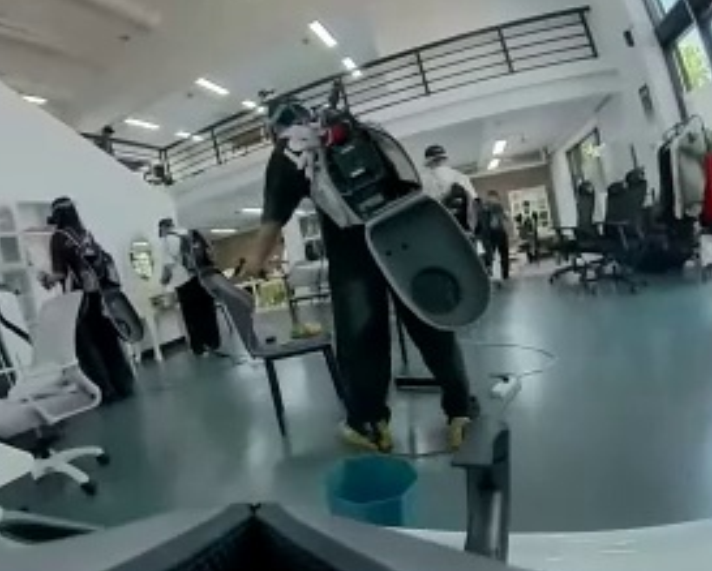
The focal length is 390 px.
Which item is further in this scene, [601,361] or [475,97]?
[475,97]

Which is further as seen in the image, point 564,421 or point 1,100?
point 1,100

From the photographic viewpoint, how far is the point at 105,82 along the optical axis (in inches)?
260.44

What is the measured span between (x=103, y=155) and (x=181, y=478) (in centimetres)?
415.0

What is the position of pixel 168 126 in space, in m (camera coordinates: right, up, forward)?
(-4.352, 3.946, 8.386)

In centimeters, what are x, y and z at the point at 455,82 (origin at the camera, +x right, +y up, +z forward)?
(149.5, 287.9, 542.5)

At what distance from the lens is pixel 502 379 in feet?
6.48

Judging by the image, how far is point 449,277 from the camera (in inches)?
53.31

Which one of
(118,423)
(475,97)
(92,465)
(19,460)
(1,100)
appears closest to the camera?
(19,460)

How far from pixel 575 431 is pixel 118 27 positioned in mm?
8241

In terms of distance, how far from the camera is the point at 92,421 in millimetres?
2099

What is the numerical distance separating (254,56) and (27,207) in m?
5.87

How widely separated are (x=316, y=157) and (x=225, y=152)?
21.554 ft

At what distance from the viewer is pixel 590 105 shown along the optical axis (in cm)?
528.4

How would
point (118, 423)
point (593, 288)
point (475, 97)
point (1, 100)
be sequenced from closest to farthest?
1. point (118, 423)
2. point (1, 100)
3. point (593, 288)
4. point (475, 97)

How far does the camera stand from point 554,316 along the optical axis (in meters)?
3.10

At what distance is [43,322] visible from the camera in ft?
4.83

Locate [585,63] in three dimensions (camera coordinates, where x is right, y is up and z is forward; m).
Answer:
(3.174, 2.921, 4.794)

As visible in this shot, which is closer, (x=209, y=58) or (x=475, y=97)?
(x=475, y=97)

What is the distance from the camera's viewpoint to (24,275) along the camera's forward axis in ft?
8.43

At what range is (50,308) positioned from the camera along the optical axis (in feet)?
4.86

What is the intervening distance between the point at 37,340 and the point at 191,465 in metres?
0.97

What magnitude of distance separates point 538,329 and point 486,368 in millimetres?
872
